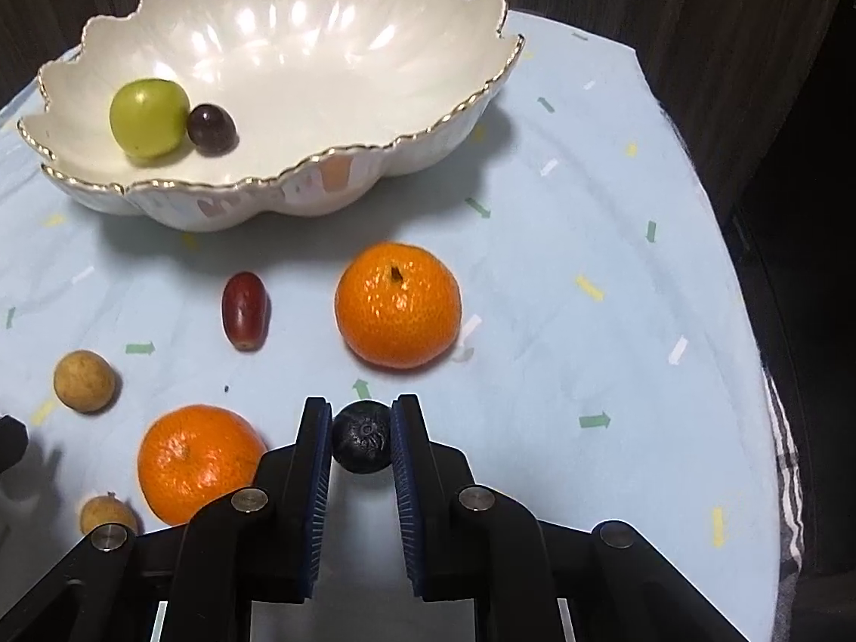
1. Suppose the image is cut in two down the middle and only the left piece is saved. Is the red oblong grape at pixel (245, 301) in the saved piece?
Yes
2. If a grayscale depth render shows close things white and distant things black, which would be whiter, the red oblong grape at pixel (245, 301) or the blueberry at pixel (363, 424)?
The blueberry
3. Compared with the spot now at the image centre, does the red oblong grape at pixel (245, 301) slip out of the picture later or earlier when the camera turns left?
Later
